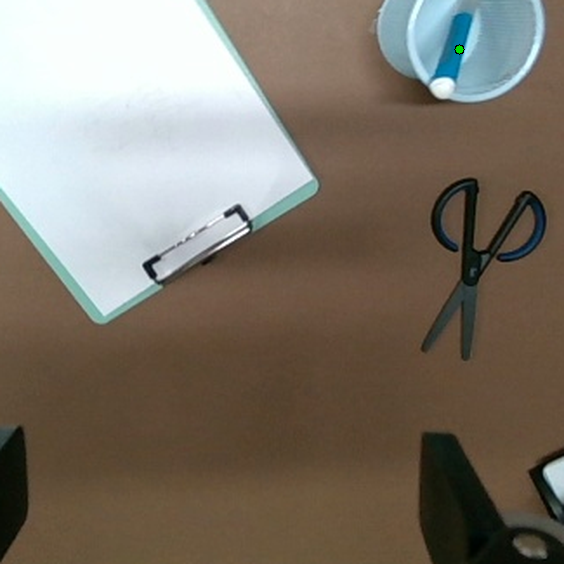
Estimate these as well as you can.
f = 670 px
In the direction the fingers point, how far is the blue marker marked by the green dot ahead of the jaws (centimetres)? 29.9 centimeters
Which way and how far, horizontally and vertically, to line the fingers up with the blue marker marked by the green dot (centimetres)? Right 13.7 centimeters, up 12.9 centimeters
